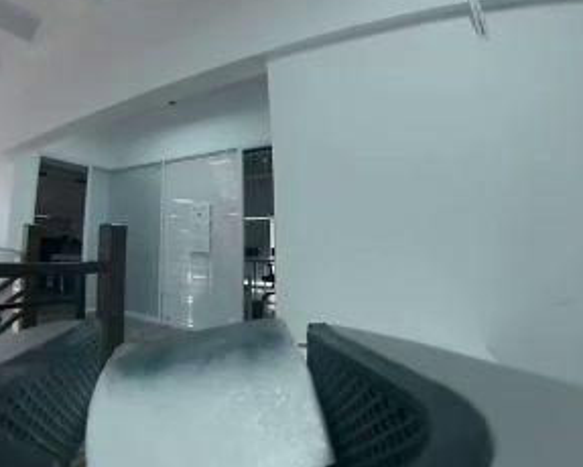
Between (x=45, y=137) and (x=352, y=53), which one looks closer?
(x=352, y=53)

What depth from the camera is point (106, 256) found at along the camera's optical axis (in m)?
1.831

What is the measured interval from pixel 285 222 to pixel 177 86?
1.076 m

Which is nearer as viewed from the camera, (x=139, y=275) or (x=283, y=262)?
(x=283, y=262)

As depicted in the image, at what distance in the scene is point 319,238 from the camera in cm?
135.0

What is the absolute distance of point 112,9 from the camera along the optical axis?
176.3 cm

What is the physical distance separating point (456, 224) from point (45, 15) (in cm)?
416.4

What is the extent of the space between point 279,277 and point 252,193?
2.483 metres

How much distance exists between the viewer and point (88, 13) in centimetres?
188.7

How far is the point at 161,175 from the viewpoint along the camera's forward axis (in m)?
4.099

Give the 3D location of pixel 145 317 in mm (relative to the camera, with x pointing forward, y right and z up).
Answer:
(4381, -2194, -1389)

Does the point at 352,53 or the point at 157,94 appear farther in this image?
the point at 157,94

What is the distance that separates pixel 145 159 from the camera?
4060 millimetres

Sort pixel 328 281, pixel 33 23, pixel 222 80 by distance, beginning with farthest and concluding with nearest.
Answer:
pixel 33 23 > pixel 222 80 > pixel 328 281

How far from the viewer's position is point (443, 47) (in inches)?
44.35

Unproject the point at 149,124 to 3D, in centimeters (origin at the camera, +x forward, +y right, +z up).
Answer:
(399.1, -208.4, 160.3)

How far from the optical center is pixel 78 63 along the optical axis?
6.286 ft

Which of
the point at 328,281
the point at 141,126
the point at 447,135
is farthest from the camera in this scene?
the point at 141,126

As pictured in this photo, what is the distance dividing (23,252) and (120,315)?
145.6 centimetres

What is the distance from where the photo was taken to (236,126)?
138.38 inches

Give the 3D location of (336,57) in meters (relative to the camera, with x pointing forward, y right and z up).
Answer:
(1.285, 0.239, 0.791)

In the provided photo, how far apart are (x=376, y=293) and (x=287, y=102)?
933 mm

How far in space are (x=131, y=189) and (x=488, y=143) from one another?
15.113 feet
